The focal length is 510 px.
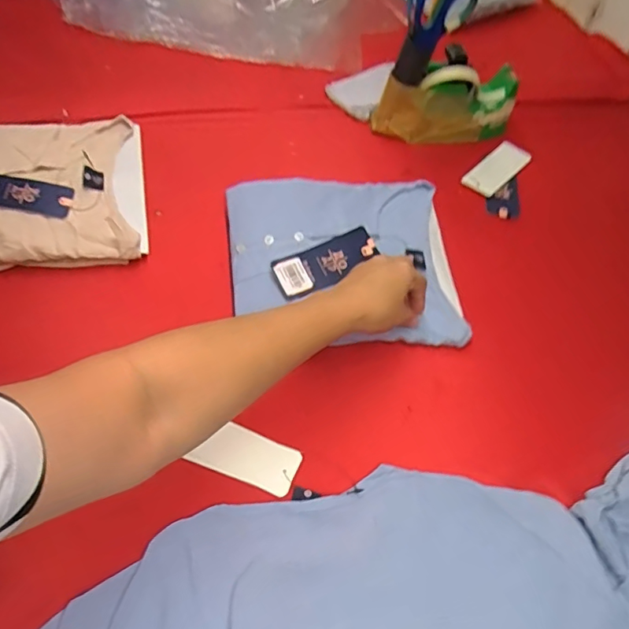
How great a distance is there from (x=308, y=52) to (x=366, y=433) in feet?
2.112

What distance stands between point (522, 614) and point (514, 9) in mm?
1041

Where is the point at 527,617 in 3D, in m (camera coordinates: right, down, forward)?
(0.173, 0.249, 0.386)

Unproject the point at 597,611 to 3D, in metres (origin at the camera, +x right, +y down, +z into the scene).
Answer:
(0.230, 0.244, 0.391)

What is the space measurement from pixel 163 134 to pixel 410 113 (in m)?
0.337

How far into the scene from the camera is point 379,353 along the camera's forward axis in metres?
0.537

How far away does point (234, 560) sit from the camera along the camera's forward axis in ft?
1.288

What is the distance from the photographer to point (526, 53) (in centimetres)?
97.2

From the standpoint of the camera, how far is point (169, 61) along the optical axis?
838mm

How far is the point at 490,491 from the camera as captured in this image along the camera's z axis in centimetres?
44.9

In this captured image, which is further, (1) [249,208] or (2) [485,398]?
(1) [249,208]

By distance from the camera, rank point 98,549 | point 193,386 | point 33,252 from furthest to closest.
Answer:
point 33,252 > point 98,549 > point 193,386

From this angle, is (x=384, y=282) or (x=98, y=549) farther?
(x=384, y=282)

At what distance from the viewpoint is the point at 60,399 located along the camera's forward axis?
0.264m

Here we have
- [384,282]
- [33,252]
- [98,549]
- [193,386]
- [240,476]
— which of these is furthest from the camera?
[33,252]

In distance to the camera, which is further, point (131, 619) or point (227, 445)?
point (227, 445)

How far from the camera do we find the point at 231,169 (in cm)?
70.7

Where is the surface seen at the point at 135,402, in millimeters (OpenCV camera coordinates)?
(-108, 55, 291)

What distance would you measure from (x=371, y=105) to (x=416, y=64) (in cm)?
9.6

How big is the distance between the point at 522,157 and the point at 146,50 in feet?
1.905

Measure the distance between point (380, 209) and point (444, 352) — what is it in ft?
0.615

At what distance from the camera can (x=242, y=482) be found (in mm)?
431

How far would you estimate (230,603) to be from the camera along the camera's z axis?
1.215 feet
